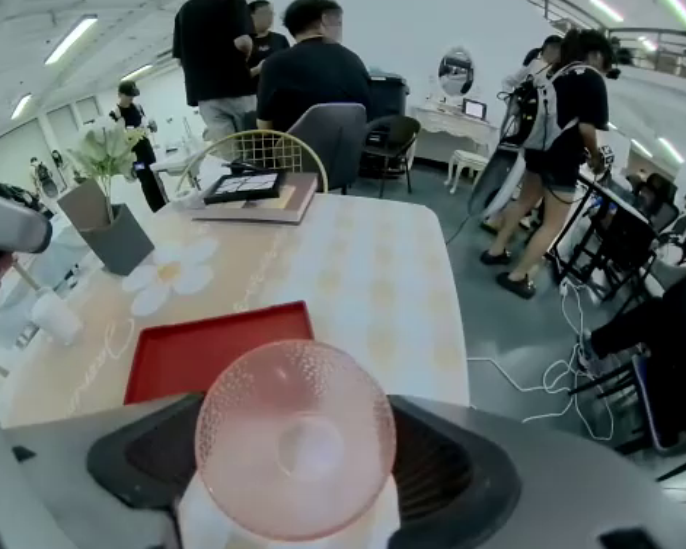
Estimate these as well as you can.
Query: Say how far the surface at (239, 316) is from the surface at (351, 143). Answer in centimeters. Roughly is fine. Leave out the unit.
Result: 90
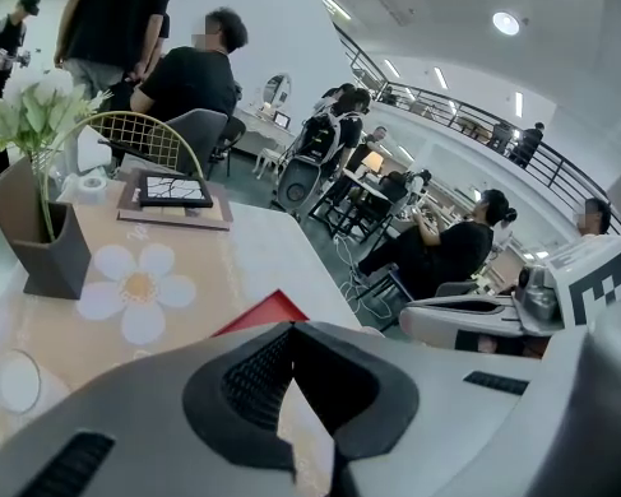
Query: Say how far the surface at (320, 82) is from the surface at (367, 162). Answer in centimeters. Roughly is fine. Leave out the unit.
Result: 197
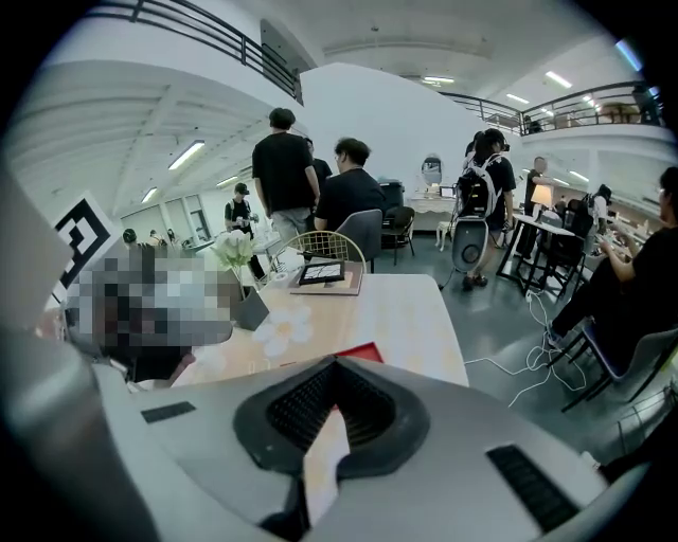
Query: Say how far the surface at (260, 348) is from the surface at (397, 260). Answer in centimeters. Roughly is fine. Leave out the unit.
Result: 199
